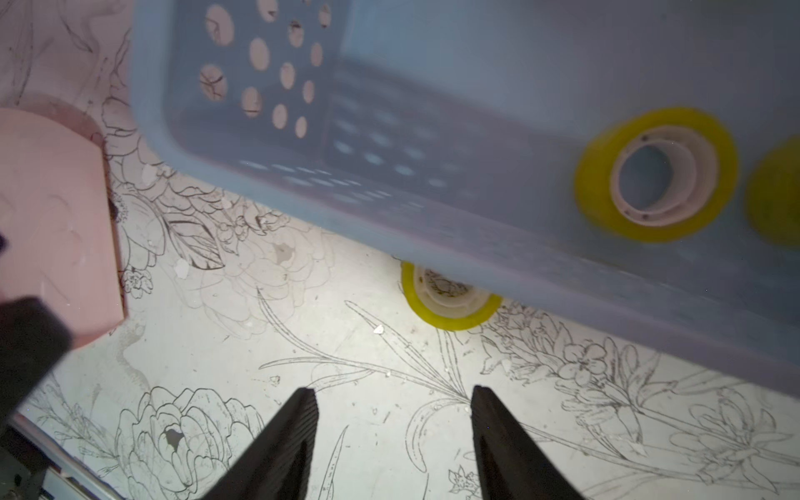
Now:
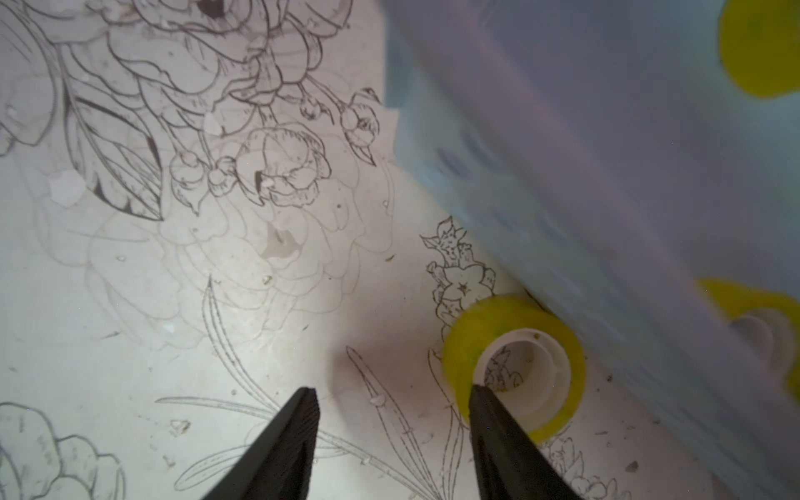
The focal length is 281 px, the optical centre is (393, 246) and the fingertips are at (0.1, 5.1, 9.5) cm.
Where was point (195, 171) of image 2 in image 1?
[228, 232]
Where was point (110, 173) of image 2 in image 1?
[194, 252]
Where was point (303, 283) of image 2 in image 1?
[304, 271]
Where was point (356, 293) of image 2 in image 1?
[336, 264]
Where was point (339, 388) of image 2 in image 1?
[351, 329]
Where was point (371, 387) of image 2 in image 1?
[371, 322]
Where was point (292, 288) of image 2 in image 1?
[299, 276]
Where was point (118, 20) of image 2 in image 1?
[170, 174]
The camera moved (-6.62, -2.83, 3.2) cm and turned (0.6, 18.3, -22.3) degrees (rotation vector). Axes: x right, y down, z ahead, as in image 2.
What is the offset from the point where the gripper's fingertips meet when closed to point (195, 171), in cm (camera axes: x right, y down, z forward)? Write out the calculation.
In image 1: (228, 232)
Lens distortion: small
Without the rotation = (228, 232) rotated by (-0.6, -18.3, 22.3) degrees = (102, 131)
Parallax in x = 102 - 195 = -93 px
Pixels from centre = 102 - 393 = -291 px
Depth = (focal length * move right - pixels from centre * move ahead) / parallax = (281 * (-6.62) - (-291) * 3.2) / (-93) = (-1860.22 - (-931.2)) / (-93) = -929.02 / (-93) = 10.0 cm
Right of the camera ~ -7.1 cm
Down from the camera ~ -2.5 cm
From the fingertips = (right, down, depth) - fingertips = (-7.1, -2.5, 10.0) - (0.1, 5.1, 9.5) = (-7.2, -7.6, 0.5) cm
Between the fingers? no
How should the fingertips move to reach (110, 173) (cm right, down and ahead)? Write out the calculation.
In image 1: (194, 252)
Lens distortion: small
Without the rotation = (194, 252) rotated by (-0.6, -18.3, 22.3) degrees = (34, 132)
Parallax in x = 34 - 110 = -76 px
Pixels from centre = 34 - 393 = -359 px
Depth = (focal length * move right - pixels from centre * move ahead) / parallax = (281 * (-6.62) - (-359) * 3.2) / (-76) = (-1860.22 - (-1148.8)) / (-76) = -711.42 / (-76) = 9.4 cm
Right of the camera ~ -9.6 cm
Down from the camera ~ -2.3 cm
From the fingertips = (right, down, depth) - fingertips = (-9.6, -2.3, 9.4) - (0.1, 5.1, 9.5) = (-9.7, -7.4, -0.1) cm
Between the fingers? no
